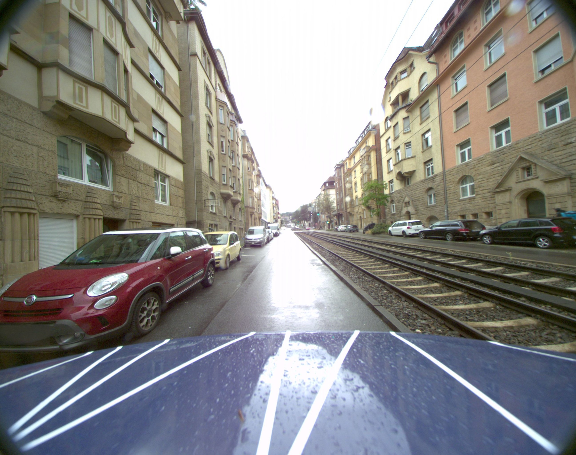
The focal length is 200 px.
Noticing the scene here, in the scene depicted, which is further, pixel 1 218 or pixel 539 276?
pixel 539 276

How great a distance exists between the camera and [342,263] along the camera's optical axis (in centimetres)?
900

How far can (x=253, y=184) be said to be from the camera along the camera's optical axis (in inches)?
1522

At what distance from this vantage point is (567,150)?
37.9 ft

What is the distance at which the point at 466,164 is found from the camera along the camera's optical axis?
18073 millimetres

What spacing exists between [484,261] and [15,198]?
47.7ft

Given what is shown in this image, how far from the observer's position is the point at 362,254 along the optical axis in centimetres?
1072

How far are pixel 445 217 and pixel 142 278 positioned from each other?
2566cm

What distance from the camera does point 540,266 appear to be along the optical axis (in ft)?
22.2

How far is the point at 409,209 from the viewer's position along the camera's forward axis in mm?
26542

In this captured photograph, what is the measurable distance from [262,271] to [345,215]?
2080 inches

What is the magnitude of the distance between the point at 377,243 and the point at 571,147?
11468mm

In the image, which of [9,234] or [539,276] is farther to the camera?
[539,276]

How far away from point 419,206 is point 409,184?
4226 mm

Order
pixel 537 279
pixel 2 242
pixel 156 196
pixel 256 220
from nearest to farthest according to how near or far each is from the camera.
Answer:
pixel 2 242, pixel 537 279, pixel 156 196, pixel 256 220

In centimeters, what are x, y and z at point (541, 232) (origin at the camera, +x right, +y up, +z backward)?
(1168, -14, -937)

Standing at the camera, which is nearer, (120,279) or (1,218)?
(120,279)

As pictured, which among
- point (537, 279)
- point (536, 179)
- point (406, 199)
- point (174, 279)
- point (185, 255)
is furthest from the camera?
point (406, 199)

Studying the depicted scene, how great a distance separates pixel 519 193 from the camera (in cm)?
1402

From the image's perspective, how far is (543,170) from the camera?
41.5ft

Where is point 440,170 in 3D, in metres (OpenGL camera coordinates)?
(15.86, 6.17, -21.23)

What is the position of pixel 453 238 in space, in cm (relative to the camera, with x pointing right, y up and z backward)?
(1149, -65, -1412)

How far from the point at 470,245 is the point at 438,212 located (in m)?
10.5
